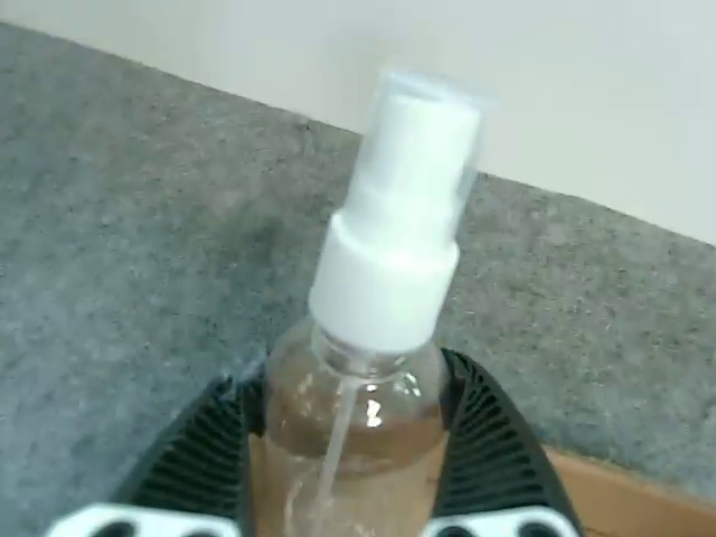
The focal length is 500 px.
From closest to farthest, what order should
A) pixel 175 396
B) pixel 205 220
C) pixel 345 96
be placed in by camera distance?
pixel 175 396
pixel 205 220
pixel 345 96

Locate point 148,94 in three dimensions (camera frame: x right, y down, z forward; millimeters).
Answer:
(-134, -105, 306)

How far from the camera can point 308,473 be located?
0.106 metres

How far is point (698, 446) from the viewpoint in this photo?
0.188 m

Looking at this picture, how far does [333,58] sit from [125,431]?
205 millimetres

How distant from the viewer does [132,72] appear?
0.320 metres

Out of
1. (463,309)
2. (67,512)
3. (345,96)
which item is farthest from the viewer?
(345,96)

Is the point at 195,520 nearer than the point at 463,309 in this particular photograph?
Yes

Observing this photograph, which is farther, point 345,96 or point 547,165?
point 345,96

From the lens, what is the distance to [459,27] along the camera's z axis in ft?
0.769

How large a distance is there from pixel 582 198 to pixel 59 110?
0.979ft

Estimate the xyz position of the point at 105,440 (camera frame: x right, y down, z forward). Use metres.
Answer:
(-0.095, 0.062, 0.182)

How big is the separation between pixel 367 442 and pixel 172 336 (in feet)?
0.436

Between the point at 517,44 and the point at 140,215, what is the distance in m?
0.195

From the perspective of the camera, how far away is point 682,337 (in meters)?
0.216

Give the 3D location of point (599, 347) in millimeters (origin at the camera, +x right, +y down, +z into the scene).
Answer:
(95, 33, 212)

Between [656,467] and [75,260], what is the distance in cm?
25.4

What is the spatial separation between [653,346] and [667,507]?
88 millimetres

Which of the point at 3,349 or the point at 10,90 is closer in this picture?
the point at 3,349

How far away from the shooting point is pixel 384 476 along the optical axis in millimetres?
108

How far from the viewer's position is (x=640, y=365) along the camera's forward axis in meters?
0.208

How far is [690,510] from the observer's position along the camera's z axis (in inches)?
5.44

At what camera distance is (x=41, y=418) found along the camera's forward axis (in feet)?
0.610
